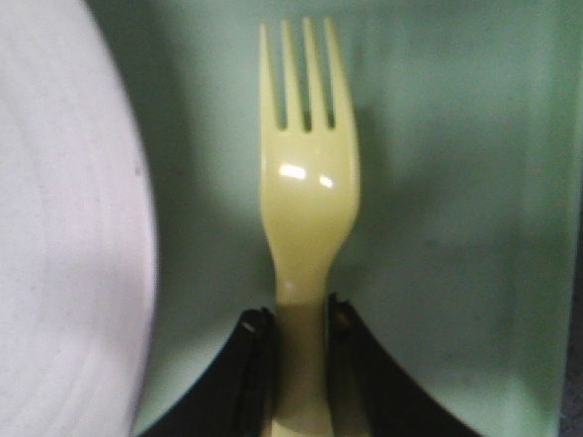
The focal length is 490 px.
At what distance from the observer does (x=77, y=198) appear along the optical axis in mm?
123

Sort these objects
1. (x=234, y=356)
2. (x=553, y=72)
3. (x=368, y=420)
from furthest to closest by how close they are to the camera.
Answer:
(x=553, y=72) → (x=234, y=356) → (x=368, y=420)

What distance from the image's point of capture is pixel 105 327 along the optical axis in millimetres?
127

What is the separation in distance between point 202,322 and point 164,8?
0.277 ft

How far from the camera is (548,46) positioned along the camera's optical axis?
124 millimetres

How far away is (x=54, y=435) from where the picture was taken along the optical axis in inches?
5.27

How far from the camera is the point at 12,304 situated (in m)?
0.135

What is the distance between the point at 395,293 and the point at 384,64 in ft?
0.202

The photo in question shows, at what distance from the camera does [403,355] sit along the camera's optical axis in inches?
5.49

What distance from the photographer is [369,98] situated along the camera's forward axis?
0.128 m

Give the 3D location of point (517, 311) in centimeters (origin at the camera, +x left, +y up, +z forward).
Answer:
(-6.2, -2.6, 13.5)

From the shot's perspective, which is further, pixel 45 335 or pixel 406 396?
pixel 45 335

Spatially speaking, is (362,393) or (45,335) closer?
(362,393)

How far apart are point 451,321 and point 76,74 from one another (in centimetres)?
11.6

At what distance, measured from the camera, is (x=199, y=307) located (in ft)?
0.450

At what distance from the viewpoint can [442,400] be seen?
141 mm

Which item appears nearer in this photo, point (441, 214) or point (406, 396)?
point (406, 396)

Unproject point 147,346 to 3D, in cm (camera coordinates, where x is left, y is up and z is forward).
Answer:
(3.6, -3.2, 12.4)

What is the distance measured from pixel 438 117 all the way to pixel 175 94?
70 millimetres

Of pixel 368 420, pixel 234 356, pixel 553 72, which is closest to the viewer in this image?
pixel 368 420

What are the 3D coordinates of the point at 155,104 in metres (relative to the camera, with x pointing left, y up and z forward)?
(0.036, 0.030, 0.129)

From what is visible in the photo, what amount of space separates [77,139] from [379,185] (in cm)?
7.8
